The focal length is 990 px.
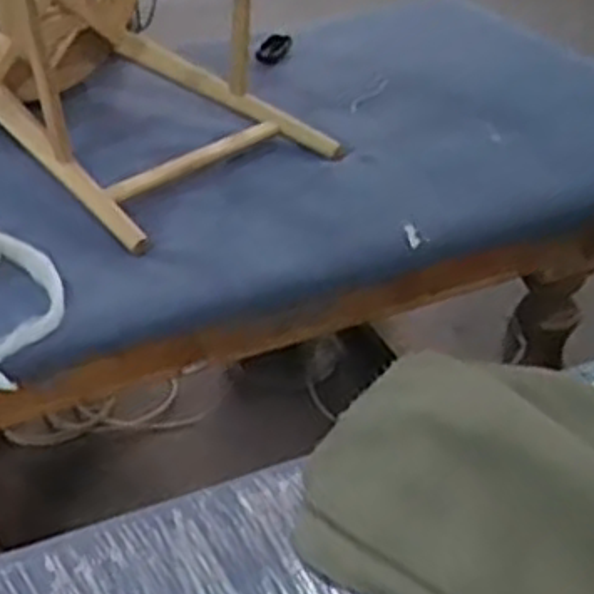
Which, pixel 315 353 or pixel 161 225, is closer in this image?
pixel 161 225

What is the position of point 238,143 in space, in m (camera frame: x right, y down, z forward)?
(-0.094, -0.247, 1.597)

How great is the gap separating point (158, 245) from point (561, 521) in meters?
0.697

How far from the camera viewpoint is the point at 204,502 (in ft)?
3.848

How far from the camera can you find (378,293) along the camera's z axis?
58.59 inches

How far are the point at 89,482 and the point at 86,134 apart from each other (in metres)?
0.742

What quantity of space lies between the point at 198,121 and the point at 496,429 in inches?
36.23

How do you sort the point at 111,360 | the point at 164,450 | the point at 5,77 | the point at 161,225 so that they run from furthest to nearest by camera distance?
the point at 164,450 → the point at 5,77 → the point at 161,225 → the point at 111,360

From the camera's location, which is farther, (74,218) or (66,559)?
(74,218)

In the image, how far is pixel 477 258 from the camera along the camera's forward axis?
151.8 cm

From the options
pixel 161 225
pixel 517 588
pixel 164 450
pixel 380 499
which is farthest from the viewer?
pixel 164 450

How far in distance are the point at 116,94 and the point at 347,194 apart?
1.949 ft

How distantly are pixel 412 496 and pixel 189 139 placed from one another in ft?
3.107

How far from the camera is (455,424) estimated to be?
1.155 metres

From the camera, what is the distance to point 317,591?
3.486 ft

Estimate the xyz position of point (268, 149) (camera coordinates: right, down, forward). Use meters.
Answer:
(-0.047, -0.244, 1.642)

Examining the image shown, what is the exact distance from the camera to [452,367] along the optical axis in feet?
4.060

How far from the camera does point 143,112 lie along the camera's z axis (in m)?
1.867

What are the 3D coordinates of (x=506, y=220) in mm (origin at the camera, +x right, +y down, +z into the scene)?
(333, -123, 1566)

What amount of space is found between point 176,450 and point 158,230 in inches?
31.33

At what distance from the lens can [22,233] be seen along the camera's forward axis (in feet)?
4.679

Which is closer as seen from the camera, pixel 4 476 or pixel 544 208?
pixel 544 208

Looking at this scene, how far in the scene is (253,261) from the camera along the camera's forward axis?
1436 millimetres
